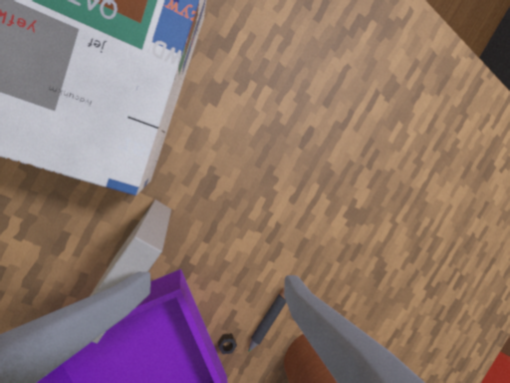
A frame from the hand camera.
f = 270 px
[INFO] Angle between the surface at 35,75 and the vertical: 90°
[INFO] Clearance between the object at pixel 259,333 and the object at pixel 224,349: 17 mm
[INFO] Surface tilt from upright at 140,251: 90°
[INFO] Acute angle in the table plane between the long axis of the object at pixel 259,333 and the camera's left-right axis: 56°
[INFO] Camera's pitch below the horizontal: 73°
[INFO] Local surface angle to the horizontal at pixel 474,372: 0°
